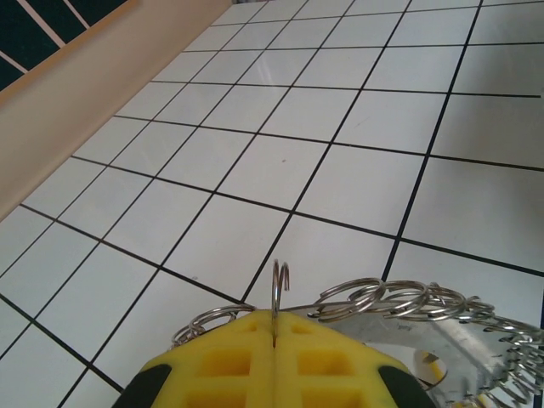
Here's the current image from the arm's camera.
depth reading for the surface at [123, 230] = 38.0 centimetres
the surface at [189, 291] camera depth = 30.3 centimetres
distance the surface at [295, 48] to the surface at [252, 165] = 26.2 centimetres
